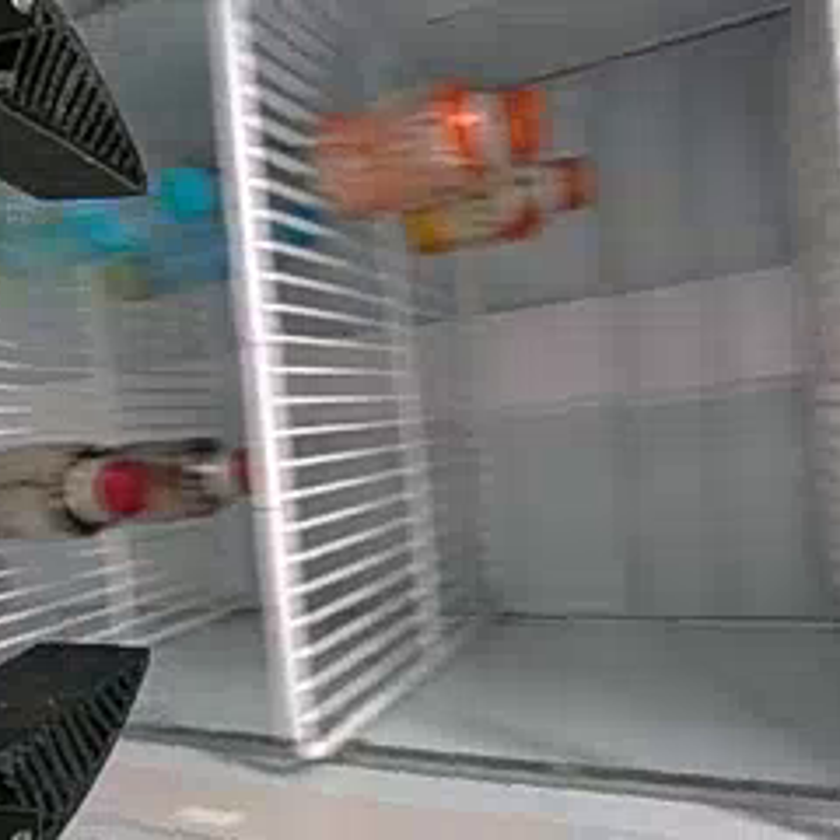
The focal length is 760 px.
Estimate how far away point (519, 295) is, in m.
0.687
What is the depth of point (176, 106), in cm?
62.8
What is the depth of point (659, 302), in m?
0.628
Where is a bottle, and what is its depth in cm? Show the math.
Position in the image: (498, 215)
Opposite edges: (410, 247), (589, 175)
Size in pixels = sqrt((589 - 410)^2 + (247 - 175)^2) = 193 px
Real size ≈ 13.7 cm
Depth = focal length * real size / size in pixels = 760 * 13.7 / 193 = 53.9 cm
